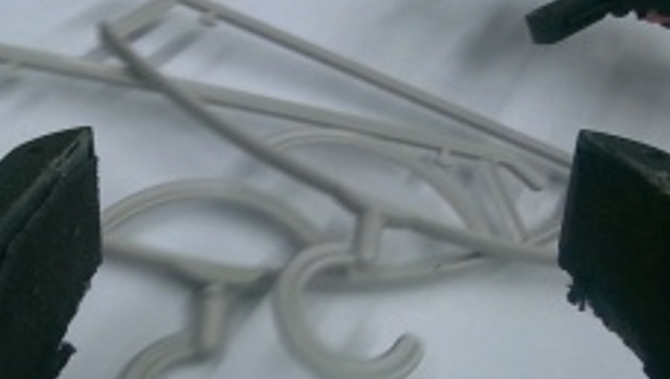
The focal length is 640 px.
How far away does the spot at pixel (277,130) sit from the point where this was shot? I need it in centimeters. 35.7cm
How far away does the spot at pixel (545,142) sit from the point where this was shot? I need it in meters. 0.415m
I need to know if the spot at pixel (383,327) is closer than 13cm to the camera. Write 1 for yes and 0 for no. 0
